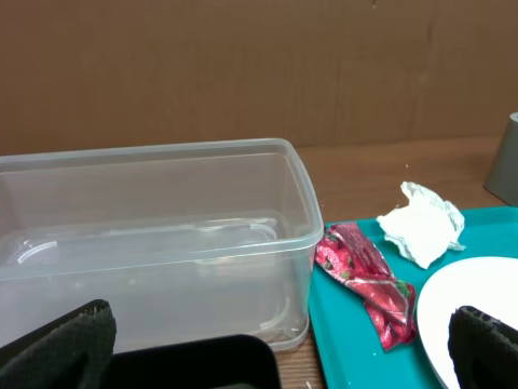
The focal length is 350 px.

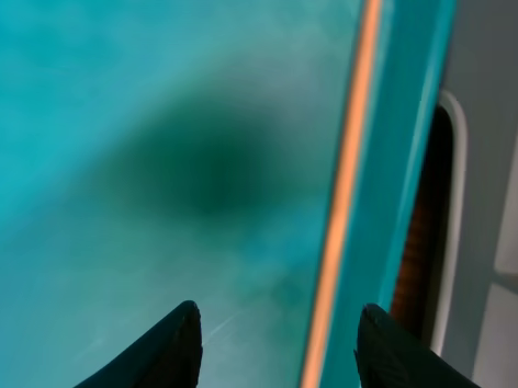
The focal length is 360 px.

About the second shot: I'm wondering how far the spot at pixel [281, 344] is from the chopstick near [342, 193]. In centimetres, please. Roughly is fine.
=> 7
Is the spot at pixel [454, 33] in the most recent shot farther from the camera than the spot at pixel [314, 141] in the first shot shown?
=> No
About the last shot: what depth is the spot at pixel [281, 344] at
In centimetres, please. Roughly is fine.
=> 15
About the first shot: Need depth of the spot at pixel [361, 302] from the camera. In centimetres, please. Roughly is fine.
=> 30
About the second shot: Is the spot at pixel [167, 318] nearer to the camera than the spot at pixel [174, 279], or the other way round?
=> spot at pixel [167, 318]
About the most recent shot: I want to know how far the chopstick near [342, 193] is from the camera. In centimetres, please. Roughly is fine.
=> 14
